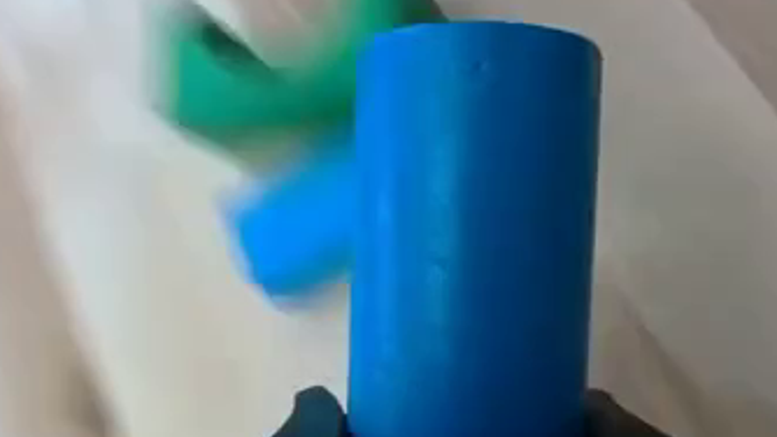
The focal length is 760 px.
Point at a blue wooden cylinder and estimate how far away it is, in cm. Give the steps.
Pixel: (471, 296)
Edges: (352, 296), (587, 305)
Span in pixels = sqrt((587 - 352)**2 + (305 - 296)**2) = 235 px
True span ~ 2.8 cm
Distance = focal length * true span / span in pixels = 760 * 2.8 / 235 = 9.1 cm
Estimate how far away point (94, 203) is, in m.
0.221
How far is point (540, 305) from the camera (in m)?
0.085
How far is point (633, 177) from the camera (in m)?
0.157
